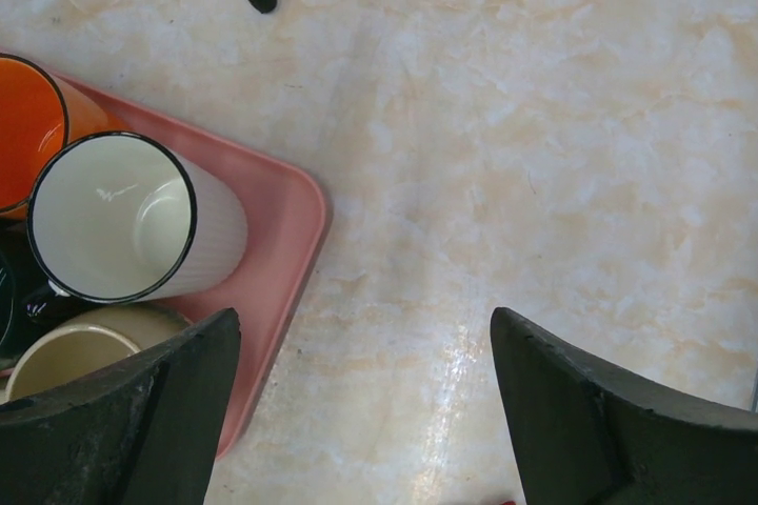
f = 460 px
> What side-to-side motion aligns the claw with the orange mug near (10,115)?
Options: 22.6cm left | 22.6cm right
22.6cm left
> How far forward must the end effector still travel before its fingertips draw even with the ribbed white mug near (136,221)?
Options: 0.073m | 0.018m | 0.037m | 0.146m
0.146m
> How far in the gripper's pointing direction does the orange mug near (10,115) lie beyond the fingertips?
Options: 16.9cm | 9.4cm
16.9cm
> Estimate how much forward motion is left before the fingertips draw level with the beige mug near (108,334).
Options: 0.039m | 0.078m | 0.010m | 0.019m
0.039m
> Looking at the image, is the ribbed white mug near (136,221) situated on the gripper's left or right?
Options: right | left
left
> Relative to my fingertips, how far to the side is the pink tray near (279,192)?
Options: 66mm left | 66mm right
66mm left
